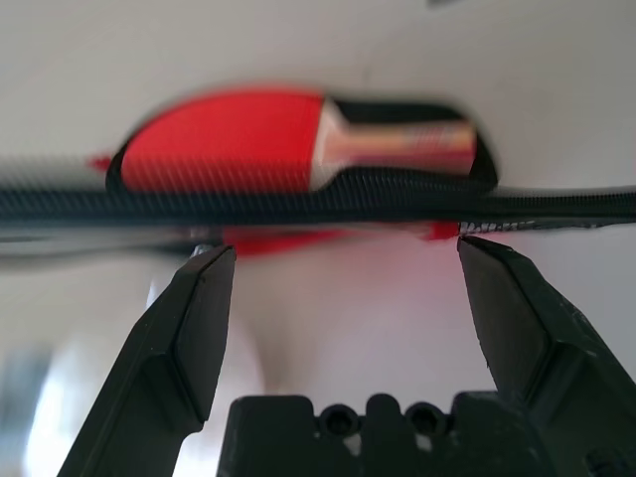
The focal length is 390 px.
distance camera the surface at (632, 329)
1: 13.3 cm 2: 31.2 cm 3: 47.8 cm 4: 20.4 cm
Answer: 4
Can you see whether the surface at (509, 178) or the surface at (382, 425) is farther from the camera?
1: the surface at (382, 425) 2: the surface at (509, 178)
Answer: 2
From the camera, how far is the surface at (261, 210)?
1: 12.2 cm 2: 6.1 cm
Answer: 1
